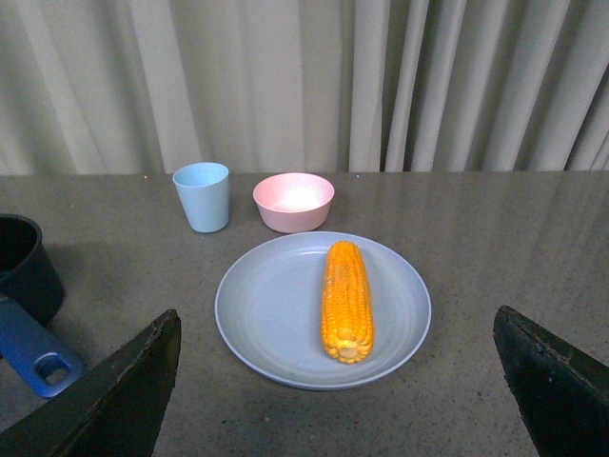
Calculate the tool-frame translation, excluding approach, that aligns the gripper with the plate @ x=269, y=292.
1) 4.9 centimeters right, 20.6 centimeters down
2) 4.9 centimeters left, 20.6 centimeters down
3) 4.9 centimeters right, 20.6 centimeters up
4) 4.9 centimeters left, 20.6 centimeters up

2

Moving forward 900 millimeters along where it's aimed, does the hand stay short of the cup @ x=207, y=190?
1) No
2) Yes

1

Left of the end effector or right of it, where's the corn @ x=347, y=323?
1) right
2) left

1

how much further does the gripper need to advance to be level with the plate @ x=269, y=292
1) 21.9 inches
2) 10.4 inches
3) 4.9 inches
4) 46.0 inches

2

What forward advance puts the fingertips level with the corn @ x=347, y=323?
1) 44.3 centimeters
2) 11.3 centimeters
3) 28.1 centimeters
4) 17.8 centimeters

4

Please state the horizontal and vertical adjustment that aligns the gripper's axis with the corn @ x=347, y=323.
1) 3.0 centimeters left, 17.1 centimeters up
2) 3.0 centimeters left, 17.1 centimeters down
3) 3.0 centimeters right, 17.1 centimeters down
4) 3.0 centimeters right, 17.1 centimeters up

3

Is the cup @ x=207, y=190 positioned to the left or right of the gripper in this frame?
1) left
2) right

1

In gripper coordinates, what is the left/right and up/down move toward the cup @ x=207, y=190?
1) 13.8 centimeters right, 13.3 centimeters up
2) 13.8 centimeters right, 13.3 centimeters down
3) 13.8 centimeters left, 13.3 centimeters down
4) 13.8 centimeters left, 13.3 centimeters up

3

